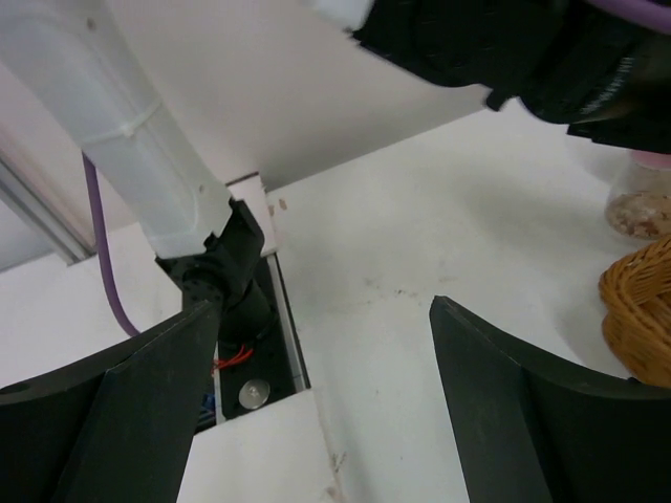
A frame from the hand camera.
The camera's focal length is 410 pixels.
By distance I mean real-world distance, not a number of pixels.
Euclidean distance the point at (199, 424) to the point at (138, 131):
26.2 centimetres
Euclidean distance the point at (565, 231) to the point at (598, 187):
8.2 centimetres
Euclidean distance the point at (574, 143) to the point at (49, 395):
59.8 centimetres
measured depth of the point at (199, 424):
37.7 centimetres
